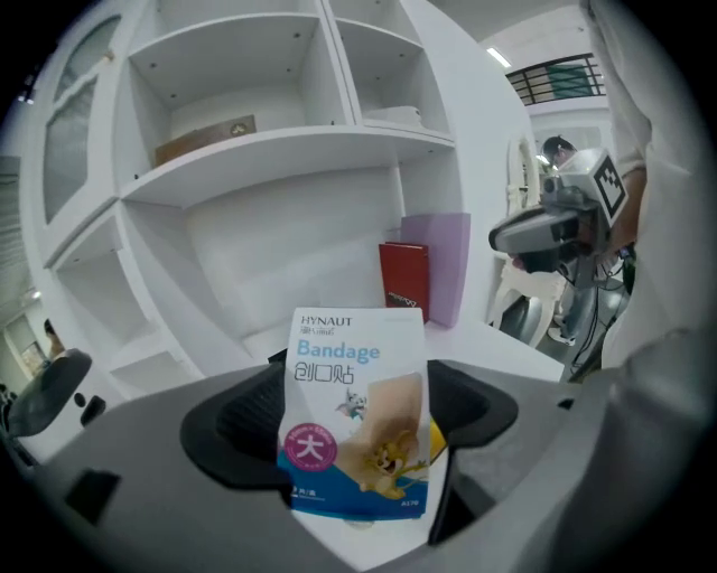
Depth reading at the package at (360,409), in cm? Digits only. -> 6.8
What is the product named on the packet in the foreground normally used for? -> It is used to cover and protect small cuts and scrapes.
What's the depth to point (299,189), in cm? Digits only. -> 45.2
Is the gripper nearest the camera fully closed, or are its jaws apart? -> Its jaws are apart, with the packet between them.
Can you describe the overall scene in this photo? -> A wide-angle view looks past a dark gripper toward a white shelving unit with mostly empty compartments. The shelves hold a few things, including a red book-like item and a purple panel, while a printed packet is in the foreground. To the right are another gripper-like device with a black-and-white marker cube and a person in the background.
